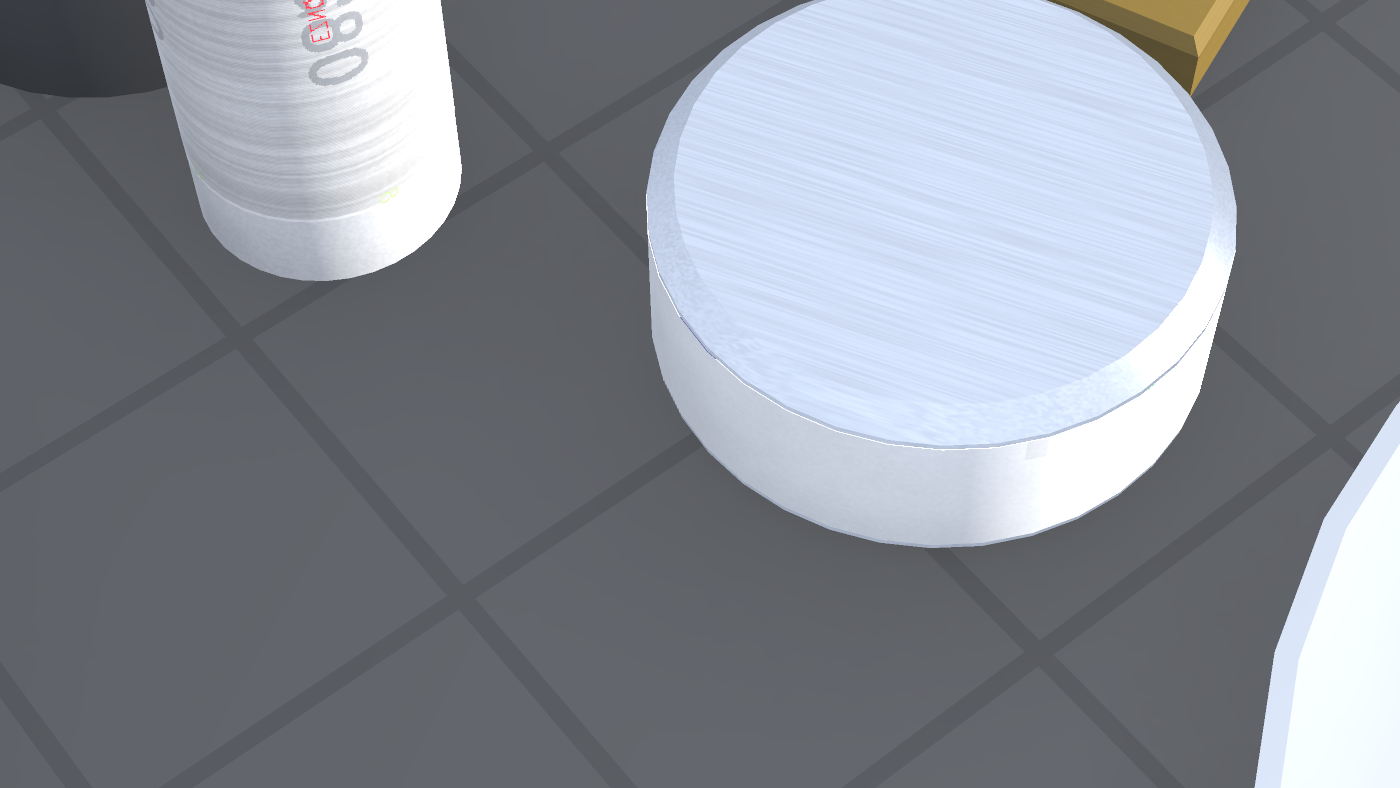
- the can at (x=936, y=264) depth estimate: 37.5 centimeters
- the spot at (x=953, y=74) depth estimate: 39.4 centimeters
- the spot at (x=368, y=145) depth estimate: 39.5 centimeters
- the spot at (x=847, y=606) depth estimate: 38.4 centimeters
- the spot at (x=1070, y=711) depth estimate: 37.4 centimeters
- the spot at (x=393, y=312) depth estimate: 41.4 centimeters
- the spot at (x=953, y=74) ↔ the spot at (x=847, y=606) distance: 8.0 centimeters
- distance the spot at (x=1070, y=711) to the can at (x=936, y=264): 6.5 centimeters
